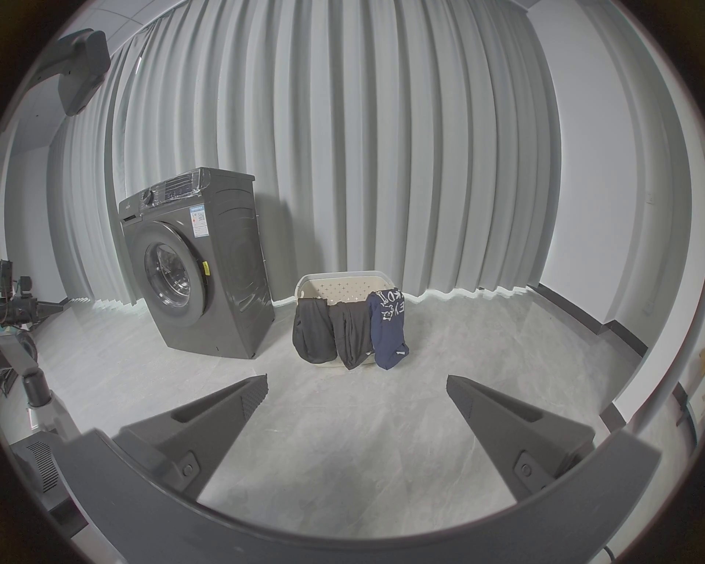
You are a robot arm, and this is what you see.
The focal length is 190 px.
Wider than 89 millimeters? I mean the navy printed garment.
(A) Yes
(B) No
A
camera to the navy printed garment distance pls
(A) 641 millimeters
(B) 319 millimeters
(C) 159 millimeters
A
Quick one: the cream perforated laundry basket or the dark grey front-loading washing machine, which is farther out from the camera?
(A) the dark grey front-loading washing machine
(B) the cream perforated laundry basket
B
